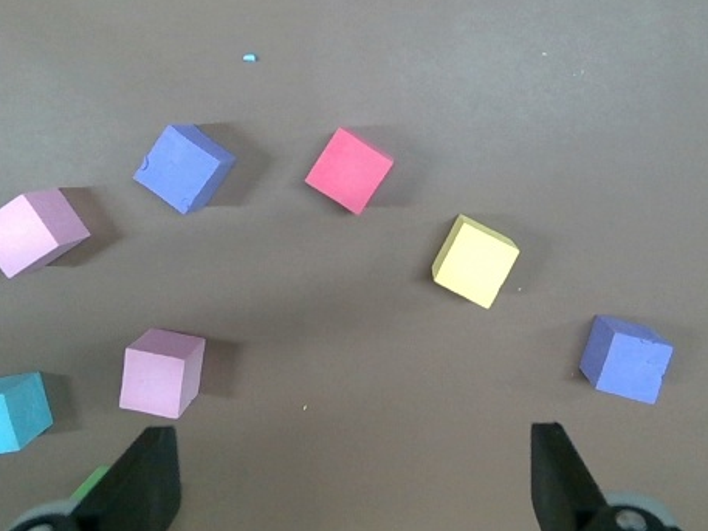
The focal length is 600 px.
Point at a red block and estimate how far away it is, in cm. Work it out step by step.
Location: (349, 172)
Edges: (321, 153), (376, 188)
Apparent size = sqrt((376 - 321)**2 + (188 - 153)**2) = 65 px
True size ~ 5.9 cm
Distance = focal length * true size / apparent size = 600 * 5.9 / 65 = 54.5 cm
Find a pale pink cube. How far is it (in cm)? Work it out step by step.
Location: (163, 363)
Edges: (155, 414), (167, 331)
Apparent size = sqrt((167 - 155)**2 + (414 - 331)**2) = 84 px
True size ~ 8.2 cm
Distance = focal length * true size / apparent size = 600 * 8.2 / 84 = 58.6 cm
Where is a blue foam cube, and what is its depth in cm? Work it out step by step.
Location: (186, 166)
Edges: (162, 199), (208, 137)
Apparent size = sqrt((208 - 162)**2 + (199 - 137)**2) = 77 px
True size ~ 7.3 cm
Distance = focal length * true size / apparent size = 600 * 7.3 / 77 = 56.9 cm
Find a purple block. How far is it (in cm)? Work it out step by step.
Location: (625, 359)
Edges: (585, 346), (665, 372)
Apparent size = sqrt((665 - 585)**2 + (372 - 346)**2) = 84 px
True size ~ 7.7 cm
Distance = focal length * true size / apparent size = 600 * 7.7 / 84 = 55.0 cm
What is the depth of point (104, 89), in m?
0.603
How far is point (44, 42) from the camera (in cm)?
59.8
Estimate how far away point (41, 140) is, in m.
0.612
